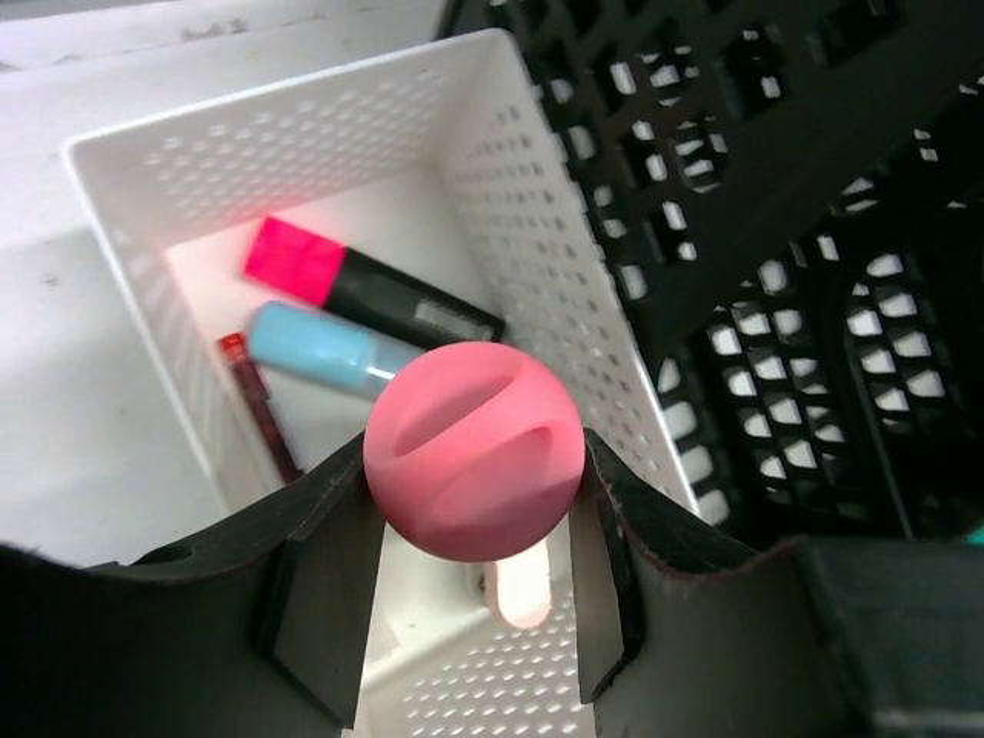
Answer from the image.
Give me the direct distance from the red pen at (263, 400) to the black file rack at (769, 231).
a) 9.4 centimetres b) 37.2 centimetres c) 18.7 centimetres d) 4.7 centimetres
c
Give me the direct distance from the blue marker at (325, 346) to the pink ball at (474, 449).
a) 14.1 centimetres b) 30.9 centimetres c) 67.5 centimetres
a
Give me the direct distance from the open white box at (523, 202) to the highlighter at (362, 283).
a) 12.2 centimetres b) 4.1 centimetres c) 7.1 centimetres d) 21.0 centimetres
c
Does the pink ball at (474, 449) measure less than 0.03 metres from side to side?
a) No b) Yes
a
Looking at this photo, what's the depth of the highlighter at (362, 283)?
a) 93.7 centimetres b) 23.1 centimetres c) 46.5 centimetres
b
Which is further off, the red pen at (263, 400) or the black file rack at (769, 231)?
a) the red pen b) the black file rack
a
